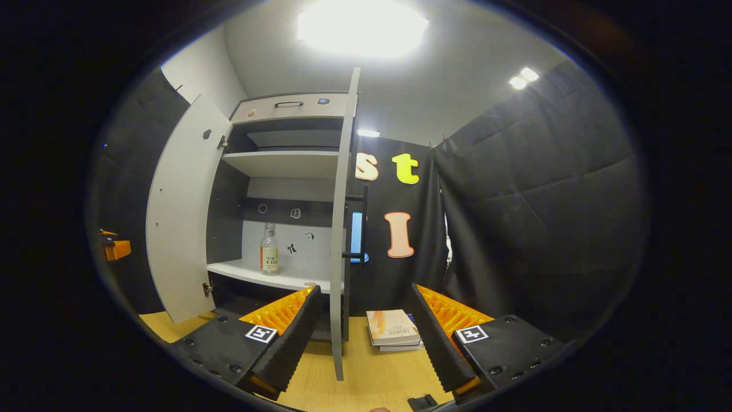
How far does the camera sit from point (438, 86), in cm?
139.3 centimeters

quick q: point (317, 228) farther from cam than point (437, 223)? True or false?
false

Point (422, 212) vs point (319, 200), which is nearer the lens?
point (319, 200)

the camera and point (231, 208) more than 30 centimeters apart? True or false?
true

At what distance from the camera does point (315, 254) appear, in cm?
75.0 centimeters

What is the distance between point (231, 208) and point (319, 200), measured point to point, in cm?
40.5 centimeters

